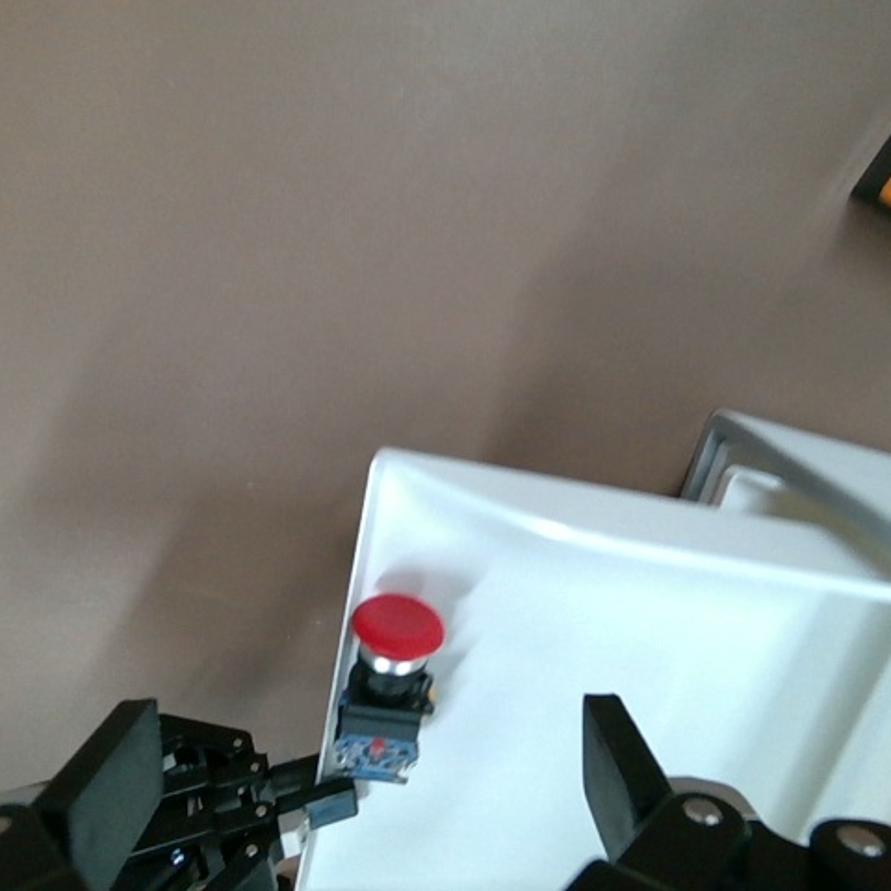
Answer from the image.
What is the remaining forward travel for the fingers to reach the red button seen at (400,630)? Use a full sentence.
Answer:
The approach depth from the fingertips to the red button seen at (400,630) is about 11.8 centimetres.
What left-right shift would put the TCP in line with the red button seen at (400,630)? Use a full sentence.
Answer:
Compared with the fingertips, the red button seen at (400,630) sits off to the side by 0.5 centimetres to the right.
